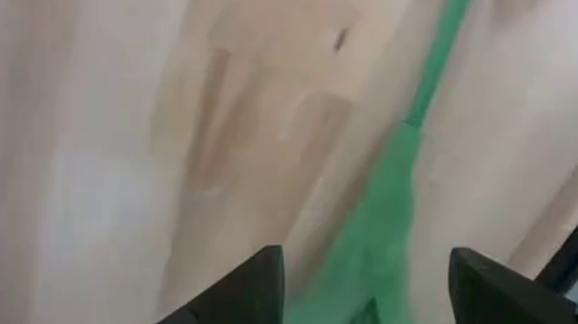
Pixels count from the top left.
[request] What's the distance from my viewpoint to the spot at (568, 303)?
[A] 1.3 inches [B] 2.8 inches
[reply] B
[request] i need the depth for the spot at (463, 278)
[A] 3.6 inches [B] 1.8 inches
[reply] A
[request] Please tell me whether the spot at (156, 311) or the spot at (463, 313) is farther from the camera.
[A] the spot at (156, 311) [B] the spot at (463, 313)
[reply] A
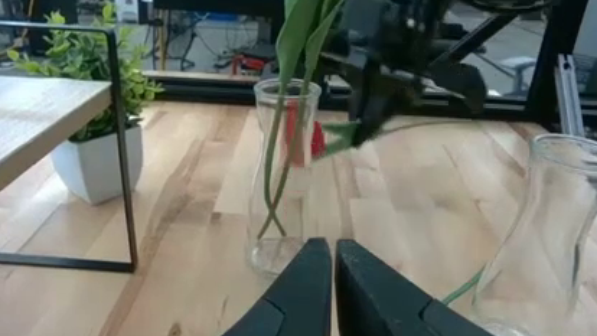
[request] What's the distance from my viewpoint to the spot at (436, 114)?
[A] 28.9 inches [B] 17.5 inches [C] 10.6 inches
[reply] A
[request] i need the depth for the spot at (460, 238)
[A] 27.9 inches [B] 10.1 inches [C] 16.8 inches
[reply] C
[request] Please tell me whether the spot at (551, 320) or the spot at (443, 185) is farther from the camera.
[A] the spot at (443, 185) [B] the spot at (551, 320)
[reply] A
